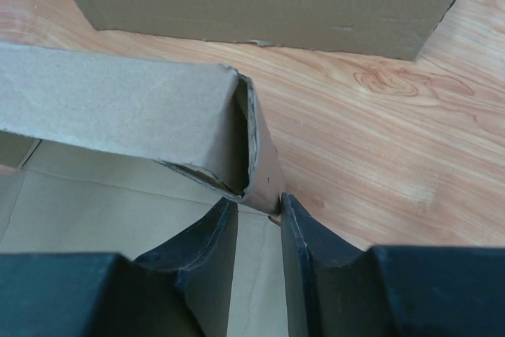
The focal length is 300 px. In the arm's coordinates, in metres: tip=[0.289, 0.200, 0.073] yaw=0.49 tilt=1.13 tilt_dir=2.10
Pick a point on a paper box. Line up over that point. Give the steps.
Paper box: at (134, 136)
Where the gripper would land: (246, 203)
Error right in the image ≈ -0.019 m
Error up in the image ≈ 0.008 m
Image right, in the arm's axes = (cos(yaw), sin(yaw)) = (cos(0.49), sin(0.49)) = (0.882, 0.471)
Image up, in the arm's axes = (-sin(yaw), cos(yaw)) = (-0.471, 0.882)
Move = error right × image right + error up × image up = -0.019 × (0.882, 0.471) + 0.008 × (-0.471, 0.882) = (-0.021, -0.002) m
New position = tip + move = (0.289, 0.200) + (-0.021, -0.002) = (0.268, 0.198) m
Length of the move = √((-0.021)² + (-0.002)²) = 0.021 m
Lined up to begin with (within 0.02 m)? 0.021 ≥ 0.02, so no
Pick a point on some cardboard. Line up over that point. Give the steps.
Cardboard: at (374, 27)
Where the gripper would land: (246, 203)
Error right in the image ≈ 0.080 m
Error up in the image ≈ 0.117 m
Image right, in the arm's axes = (cos(yaw), sin(yaw)) = (cos(0.49), sin(0.49)) = (0.882, 0.471)
Image up, in the arm's axes = (-sin(yaw), cos(yaw)) = (-0.471, 0.882)
Move = error right × image right + error up × image up = 0.080 × (0.882, 0.471) + 0.117 × (-0.471, 0.882) = (0.015, 0.141) m
New position = tip + move = (0.289, 0.200) + (0.015, 0.141) = (0.304, 0.341) m
Length of the move = √(0.015² + 0.141²) = 0.142 m
Lined up to begin with (within 0.02 m)? 0.142 ≥ 0.02, so no
